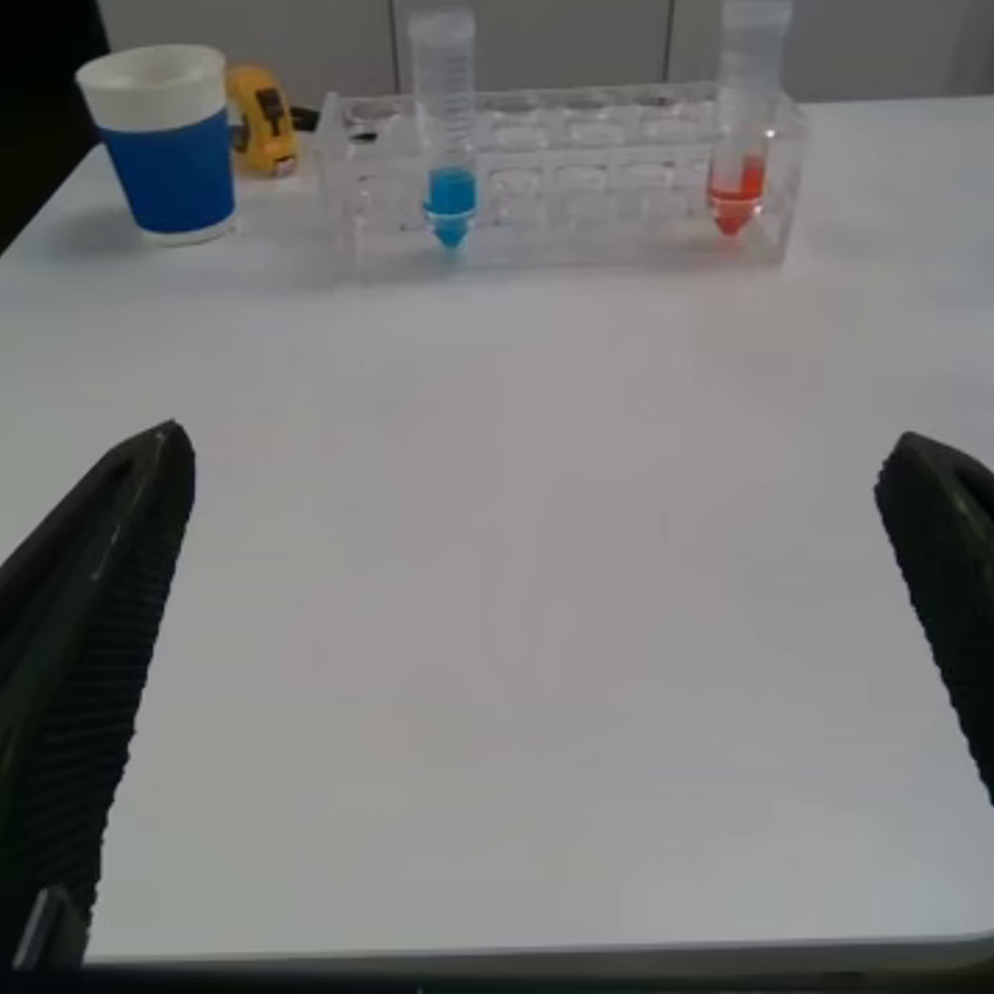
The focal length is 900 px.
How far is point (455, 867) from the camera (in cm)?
23.3
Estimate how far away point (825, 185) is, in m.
0.538
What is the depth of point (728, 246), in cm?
47.4
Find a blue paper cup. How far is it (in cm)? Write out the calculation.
Pixel: (154, 87)
Edge pixels: (148, 49), (162, 243)
Apparent size = √((162 - 148)² + (243 - 49)²) = 195 px
True size ≈ 10.6 cm
Depth = focal length × true size / apparent size = 900 × 10.6 / 195 = 48.9 cm
